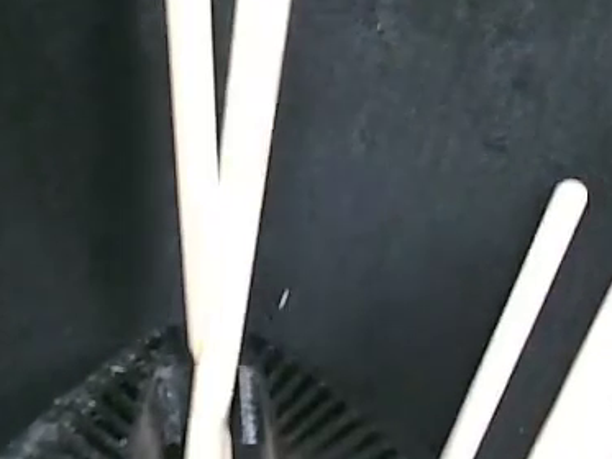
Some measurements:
How far does the camera sit from the spot at pixel <345, 63>? Tell me briefly.
125 mm from the camera.

Relative to the camera, is the spot at pixel <553, 397> nearer than the spot at pixel <17, 197>?
no

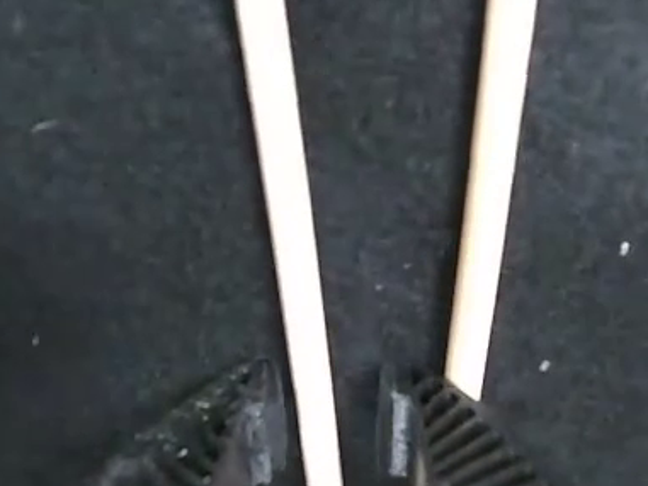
How far does the camera sit from the spot at pixel <446, 474>? Tell me briefly.
99 mm from the camera.

